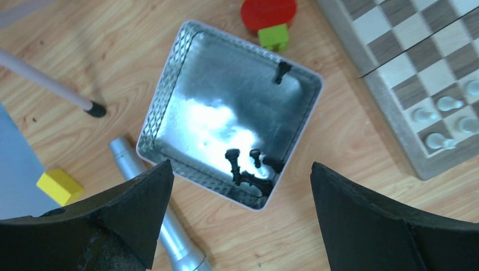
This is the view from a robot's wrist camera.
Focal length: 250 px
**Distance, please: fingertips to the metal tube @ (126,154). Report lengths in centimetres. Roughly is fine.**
Distance is 23 centimetres.

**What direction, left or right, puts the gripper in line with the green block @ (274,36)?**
Right!

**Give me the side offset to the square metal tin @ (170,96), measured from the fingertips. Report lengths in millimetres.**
About 97 millimetres left, I think.

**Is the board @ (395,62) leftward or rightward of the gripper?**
That's right.

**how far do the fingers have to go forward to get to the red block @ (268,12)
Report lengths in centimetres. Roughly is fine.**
20 centimetres more.

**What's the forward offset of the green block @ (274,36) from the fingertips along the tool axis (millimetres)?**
I'd say 181 millimetres.

